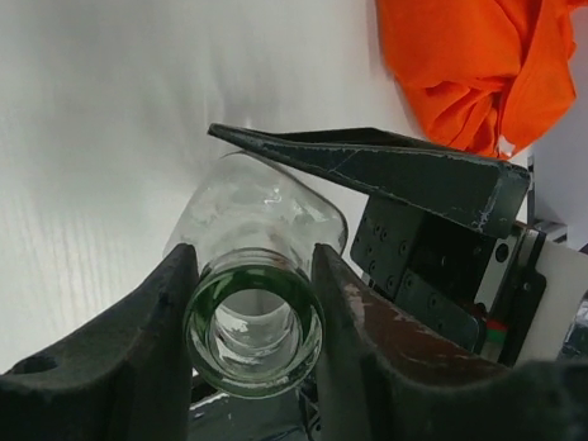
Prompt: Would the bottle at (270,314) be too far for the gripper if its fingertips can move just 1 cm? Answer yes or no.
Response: Yes

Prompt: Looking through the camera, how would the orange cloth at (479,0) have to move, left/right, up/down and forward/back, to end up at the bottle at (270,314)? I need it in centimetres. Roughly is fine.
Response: left by 16, down by 17, back by 28

